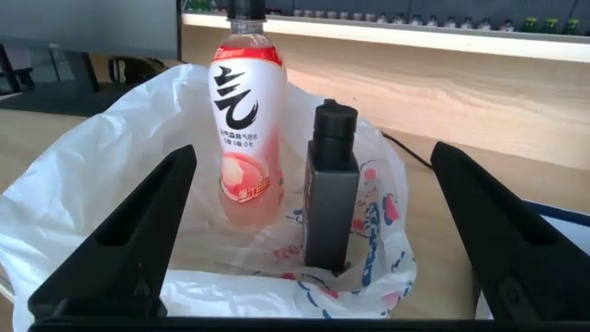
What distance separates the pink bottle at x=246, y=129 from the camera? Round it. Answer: The depth is 26 centimeters.
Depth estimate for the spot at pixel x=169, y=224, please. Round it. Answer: Roughly 9 centimeters.
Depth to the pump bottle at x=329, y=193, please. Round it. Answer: Approximately 23 centimeters.
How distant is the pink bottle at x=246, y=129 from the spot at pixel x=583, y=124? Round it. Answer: They're about 49 centimeters apart.
